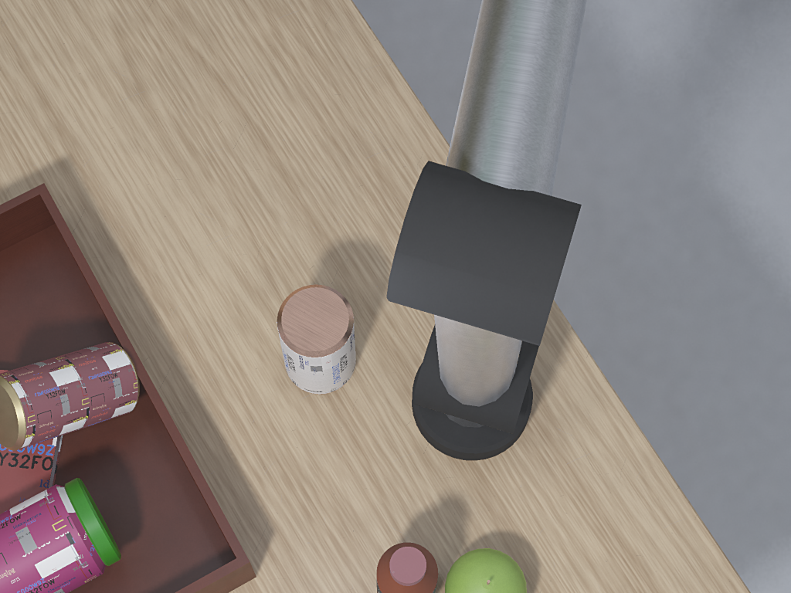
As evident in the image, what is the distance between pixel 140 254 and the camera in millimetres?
1535

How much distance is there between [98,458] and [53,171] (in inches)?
11.49

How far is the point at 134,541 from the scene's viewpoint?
1440mm

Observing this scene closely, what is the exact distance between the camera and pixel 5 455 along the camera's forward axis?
1444 mm

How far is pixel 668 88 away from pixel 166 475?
1.184 meters

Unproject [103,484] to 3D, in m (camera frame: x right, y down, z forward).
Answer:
(-0.264, 0.170, 1.457)

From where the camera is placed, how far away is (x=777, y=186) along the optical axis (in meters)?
2.314

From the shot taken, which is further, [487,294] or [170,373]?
[170,373]

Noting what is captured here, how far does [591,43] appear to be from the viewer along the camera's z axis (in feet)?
7.836

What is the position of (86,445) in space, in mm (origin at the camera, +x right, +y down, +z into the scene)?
(-281, 135, 1470)

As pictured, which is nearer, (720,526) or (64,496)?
(64,496)

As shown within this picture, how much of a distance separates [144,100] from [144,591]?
0.482m

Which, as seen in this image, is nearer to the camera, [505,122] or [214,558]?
[505,122]

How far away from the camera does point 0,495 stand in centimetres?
143.2

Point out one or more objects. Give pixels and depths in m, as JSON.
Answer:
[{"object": "can", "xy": [66, 394], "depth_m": 1.366}, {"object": "jar", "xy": [54, 542], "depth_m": 1.334}]

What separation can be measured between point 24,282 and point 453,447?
0.434 metres

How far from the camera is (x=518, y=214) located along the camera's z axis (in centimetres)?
88.2

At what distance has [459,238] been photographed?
0.876 metres
